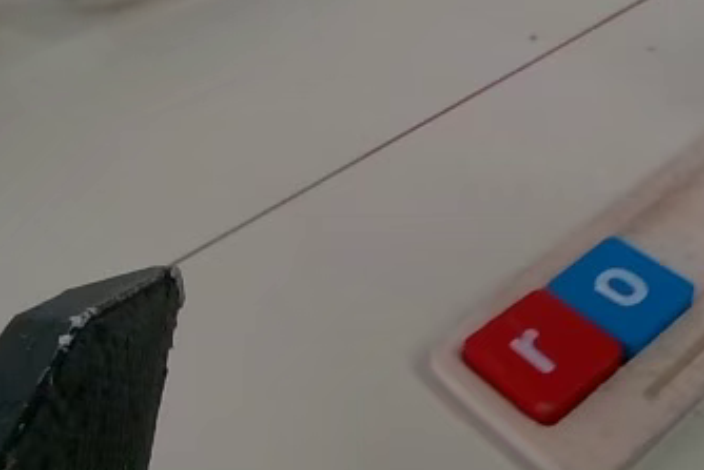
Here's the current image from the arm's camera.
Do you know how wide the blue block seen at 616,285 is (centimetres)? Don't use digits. Three centimetres
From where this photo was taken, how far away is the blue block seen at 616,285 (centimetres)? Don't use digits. Twenty-three centimetres
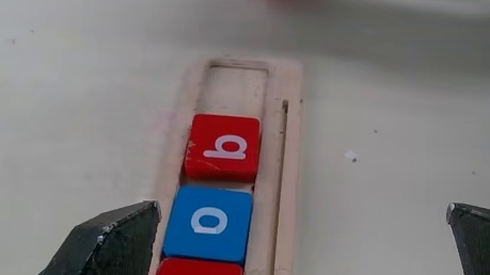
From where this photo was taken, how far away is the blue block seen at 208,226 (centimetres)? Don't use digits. Sixteen centimetres
